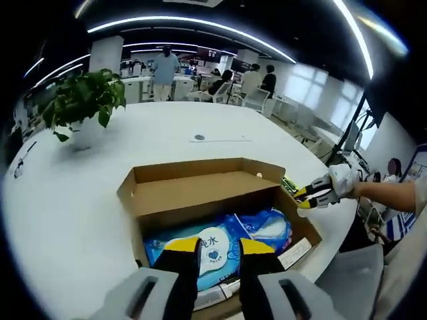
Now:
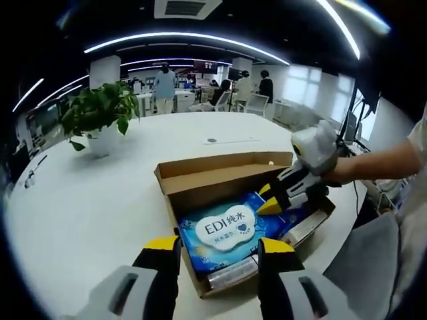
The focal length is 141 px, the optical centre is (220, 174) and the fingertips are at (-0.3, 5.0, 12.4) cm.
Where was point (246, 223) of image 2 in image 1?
[219, 250]
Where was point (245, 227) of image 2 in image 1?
[216, 255]
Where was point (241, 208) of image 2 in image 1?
[216, 231]
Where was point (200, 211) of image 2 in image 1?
[170, 231]
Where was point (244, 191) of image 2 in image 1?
[222, 211]
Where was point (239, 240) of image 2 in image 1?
[208, 269]
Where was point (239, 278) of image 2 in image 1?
[204, 306]
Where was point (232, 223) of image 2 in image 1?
[203, 248]
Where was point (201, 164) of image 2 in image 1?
[182, 169]
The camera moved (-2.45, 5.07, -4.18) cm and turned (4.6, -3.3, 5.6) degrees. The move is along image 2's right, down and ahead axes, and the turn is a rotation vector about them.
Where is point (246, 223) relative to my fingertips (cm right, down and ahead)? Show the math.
Same point in image 1: (219, 250)
Lens distortion: too large to triangulate
Depth ≈ 23.5 cm
Right of the camera ≈ 4.7 cm
Down from the camera ≈ 8.7 cm
Offset = (right, down, depth) - fingertips = (4.7, 8.7, 23.5) - (-0.3, 5.0, 12.4) = (5.0, 3.7, 11.1) cm
Between the fingers? no
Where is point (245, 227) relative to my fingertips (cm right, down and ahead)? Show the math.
Same point in image 1: (216, 255)
Lens distortion: too large to triangulate
Depth ≈ 22.8 cm
Right of the camera ≈ 4.3 cm
Down from the camera ≈ 9.2 cm
Offset = (right, down, depth) - fingertips = (4.3, 9.2, 22.8) - (-0.3, 5.0, 12.4) = (4.6, 4.2, 10.4) cm
Between the fingers? no
